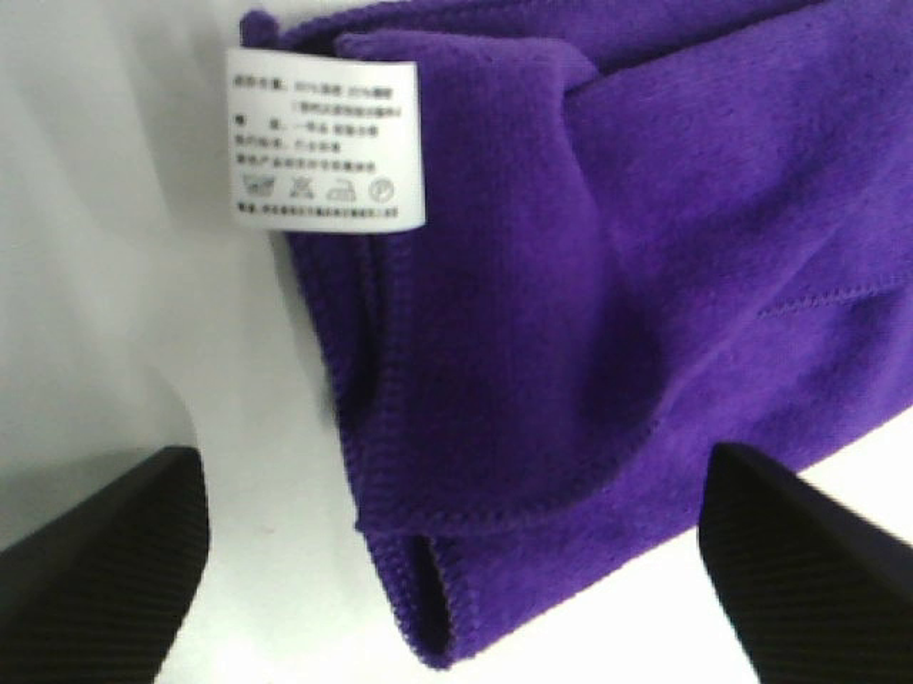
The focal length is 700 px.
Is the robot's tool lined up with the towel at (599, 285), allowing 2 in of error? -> Yes.
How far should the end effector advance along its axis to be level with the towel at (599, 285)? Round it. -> 0.03 m.
